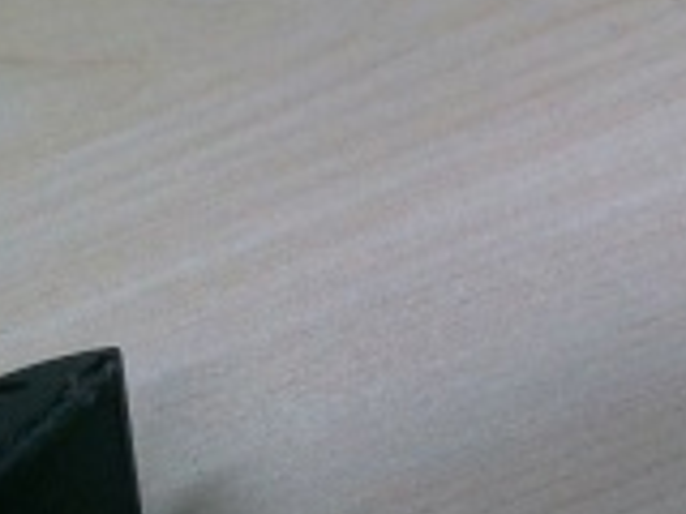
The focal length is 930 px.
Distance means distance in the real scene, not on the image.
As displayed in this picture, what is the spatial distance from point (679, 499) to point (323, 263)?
5.1 centimetres

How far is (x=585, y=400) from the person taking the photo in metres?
0.103

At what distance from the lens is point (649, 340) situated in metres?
0.105

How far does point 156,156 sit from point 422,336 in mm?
45

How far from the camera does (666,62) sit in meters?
0.126

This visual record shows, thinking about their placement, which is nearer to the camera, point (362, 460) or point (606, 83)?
point (362, 460)

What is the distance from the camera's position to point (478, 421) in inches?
4.08

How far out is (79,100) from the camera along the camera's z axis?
137mm

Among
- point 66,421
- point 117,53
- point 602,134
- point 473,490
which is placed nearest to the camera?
point 66,421

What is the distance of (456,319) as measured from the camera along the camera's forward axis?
111 mm

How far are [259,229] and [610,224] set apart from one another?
0.044m

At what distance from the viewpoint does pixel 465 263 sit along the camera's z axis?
4.51 inches

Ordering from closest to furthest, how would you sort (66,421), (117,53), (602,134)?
(66,421)
(602,134)
(117,53)

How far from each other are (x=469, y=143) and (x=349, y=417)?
0.134 ft

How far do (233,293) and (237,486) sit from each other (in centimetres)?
2.5

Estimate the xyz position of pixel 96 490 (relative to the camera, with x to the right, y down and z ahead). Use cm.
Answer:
(-2.0, 2.0, 8.2)

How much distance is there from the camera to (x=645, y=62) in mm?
126

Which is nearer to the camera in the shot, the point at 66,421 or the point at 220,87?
the point at 66,421

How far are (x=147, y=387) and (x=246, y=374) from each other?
1.2cm

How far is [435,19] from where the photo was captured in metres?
0.136

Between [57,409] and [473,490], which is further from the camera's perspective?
[473,490]

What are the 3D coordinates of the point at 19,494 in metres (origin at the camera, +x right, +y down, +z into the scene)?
(-0.023, 0.018, 0.072)

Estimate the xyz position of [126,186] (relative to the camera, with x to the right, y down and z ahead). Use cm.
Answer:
(-2.7, -0.9, 12.9)
